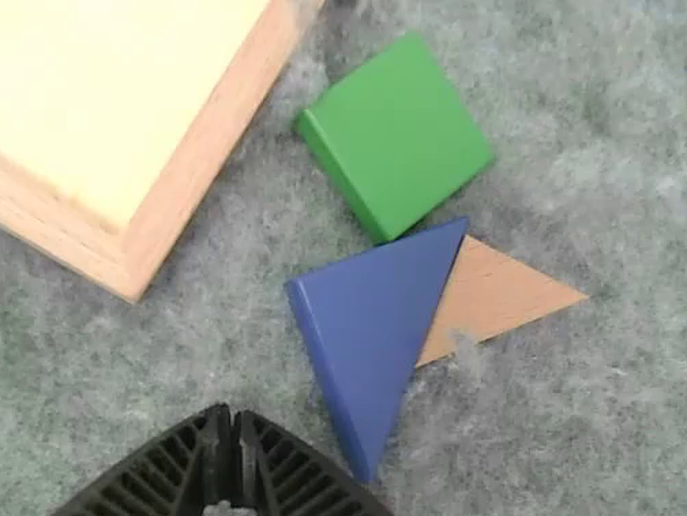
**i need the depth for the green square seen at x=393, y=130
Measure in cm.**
About 14.3 cm.

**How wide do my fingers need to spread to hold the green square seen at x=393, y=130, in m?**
About 0.036 m across.

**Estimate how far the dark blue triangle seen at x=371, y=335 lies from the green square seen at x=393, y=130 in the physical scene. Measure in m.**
roughly 0.048 m

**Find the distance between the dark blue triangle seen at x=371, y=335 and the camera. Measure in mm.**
Maybe 139 mm.

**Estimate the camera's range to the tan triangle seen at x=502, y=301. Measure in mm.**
147 mm, roughly.

